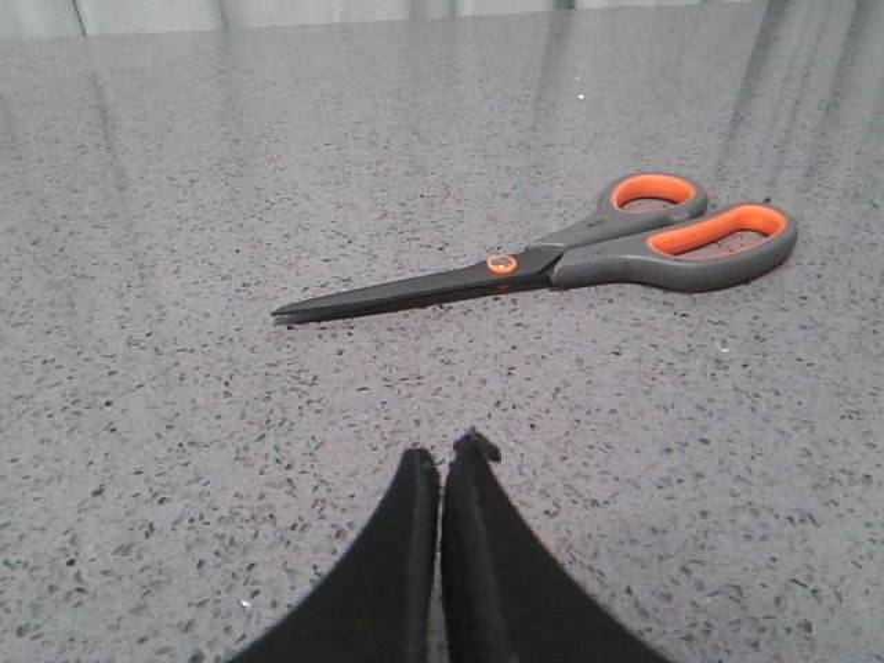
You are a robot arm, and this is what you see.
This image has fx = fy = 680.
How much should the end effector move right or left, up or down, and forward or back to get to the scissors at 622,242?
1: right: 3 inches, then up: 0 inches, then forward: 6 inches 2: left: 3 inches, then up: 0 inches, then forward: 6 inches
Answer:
1
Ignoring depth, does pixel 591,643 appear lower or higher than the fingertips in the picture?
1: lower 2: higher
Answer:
1
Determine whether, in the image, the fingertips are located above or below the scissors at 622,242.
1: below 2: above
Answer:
1
